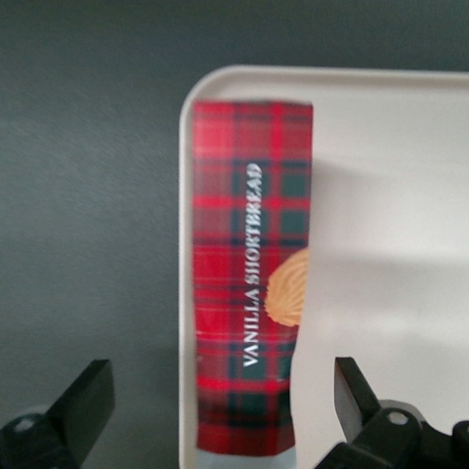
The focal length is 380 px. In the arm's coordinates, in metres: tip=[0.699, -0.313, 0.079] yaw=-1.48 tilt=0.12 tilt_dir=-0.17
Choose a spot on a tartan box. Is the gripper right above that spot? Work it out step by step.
Tartan box: pixel (251, 147)
Spot straight below the gripper: (220, 360)
Error right in the picture ~ 0.013 m
Error up in the picture ~ 0.084 m
Picture right, in the arm's axes = (cos(yaw), sin(yaw)) = (cos(-1.48), sin(-1.48)) = (0.091, -0.996)
Picture up, in the arm's axes = (-sin(yaw), cos(yaw)) = (0.996, 0.091)
Move = error right * picture right + error up * picture up = 0.013 * (0.091, -0.996) + 0.084 * (0.996, 0.091) = (0.085, -0.005) m
Goal = tip + move = (0.699, -0.313) + (0.085, -0.005) = (0.784, -0.318) m
Distance to move = sqrt(0.085**2 + (-0.005)**2) = 0.085 m
Lined up (within 0.02 m)? 0.085 >= 0.02, so no
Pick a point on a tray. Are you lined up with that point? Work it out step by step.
Tray: pixel (434, 282)
Spot straight below the gripper: (220, 360)
Error right in the picture ~ 0.134 m
Error up in the picture ~ 0.019 m
Picture right, in the arm's axes = (cos(yaw), sin(yaw)) = (cos(-1.48), sin(-1.48)) = (0.091, -0.996)
Picture up, in the arm's axes = (-sin(yaw), cos(yaw)) = (0.996, 0.091)
Move = error right * picture right + error up * picture up = 0.134 * (0.091, -0.996) + 0.019 * (0.996, 0.091) = (0.031, -0.132) m
Goal = tip + move = (0.699, -0.313) + (0.031, -0.132) = (0.730, -0.445) m
Distance to move = sqrt(0.031**2 + (-0.132)**2) = 0.136 m
Lined up (within 0.02 m)? 0.136 >= 0.02, so no
